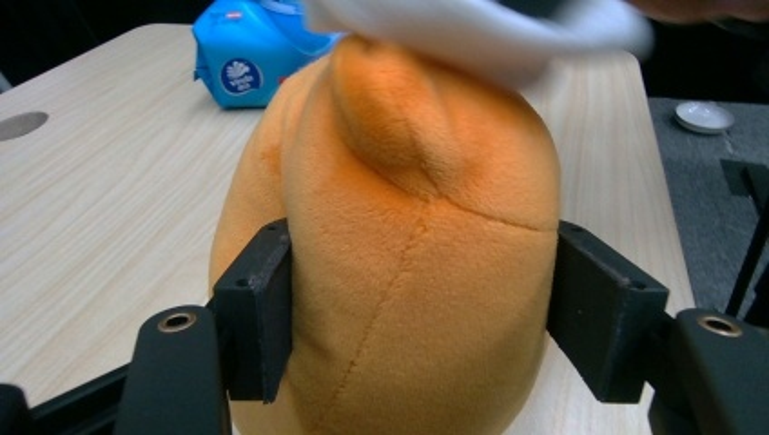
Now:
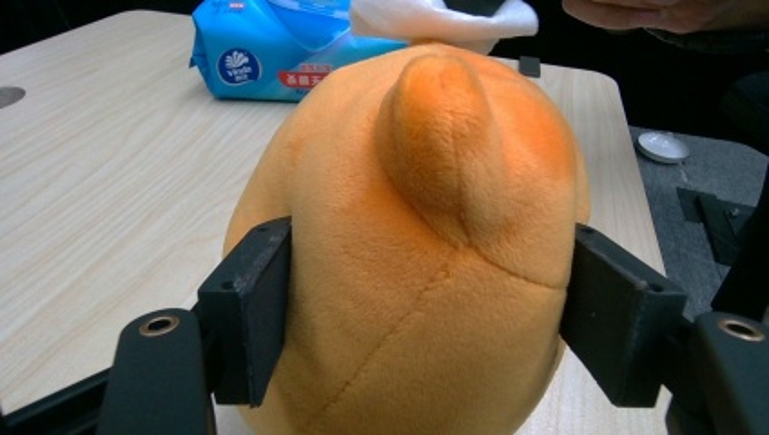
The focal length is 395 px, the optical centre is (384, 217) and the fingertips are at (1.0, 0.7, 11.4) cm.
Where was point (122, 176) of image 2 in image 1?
[134, 194]
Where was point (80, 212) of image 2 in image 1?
[96, 232]
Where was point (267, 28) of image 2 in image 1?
[264, 35]
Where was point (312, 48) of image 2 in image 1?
[310, 51]
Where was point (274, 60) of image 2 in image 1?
[274, 67]
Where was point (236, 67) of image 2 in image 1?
[238, 77]
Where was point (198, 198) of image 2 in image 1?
[205, 212]
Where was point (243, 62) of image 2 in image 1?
[244, 71]
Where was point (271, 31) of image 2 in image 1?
[268, 38]
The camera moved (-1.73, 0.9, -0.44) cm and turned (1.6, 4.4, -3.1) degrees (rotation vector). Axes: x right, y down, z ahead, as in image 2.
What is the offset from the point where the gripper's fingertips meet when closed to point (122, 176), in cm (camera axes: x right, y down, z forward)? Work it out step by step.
Match in image 1: (134, 194)
Lens distortion: small
Without the rotation = (134, 194) rotated by (-1.6, -4.4, 3.1) degrees = (91, 189)
Shift in x = 91 - 122 = -31 px
Pixels from centre = 91 - 384 = -293 px
Depth = (focal length * move right - pixels from centre * move ahead) / shift = (395 * (-1.73) - (-293) * (-0.44)) / (-31) = (-683.35 - 128.92) / (-31) = -812.27 / (-31) = 26.2 cm
Right of the camera ≈ -17.6 cm
Down from the camera ≈ -2.8 cm
From the fingertips = (right, down, depth) - fingertips = (-17.6, -2.8, 26.2) - (1.0, 0.7, 11.4) = (-18.6, -3.5, 14.8) cm
Would closing now pinch that exact spot? no
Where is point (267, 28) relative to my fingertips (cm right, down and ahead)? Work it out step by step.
Match in image 1: (264, 35)
Lens distortion: small
Without the rotation = (264, 35) rotated by (-1.6, -4.4, 3.1) degrees = (242, 37)
Shift in x = 242 - 267 = -25 px
Pixels from centre = 242 - 384 = -142 px
Depth = (focal length * move right - pixels from centre * move ahead) / shift = (395 * (-1.73) - (-142) * (-0.44)) / (-25) = (-683.35 - 62.48) / (-25) = -745.83 / (-25) = 29.8 cm
Right of the camera ≈ -8.9 cm
Down from the camera ≈ -14.5 cm
From the fingertips = (right, down, depth) - fingertips = (-8.9, -14.5, 29.8) - (1.0, 0.7, 11.4) = (-9.9, -15.2, 18.4) cm
Would closing now pinch that exact spot? no
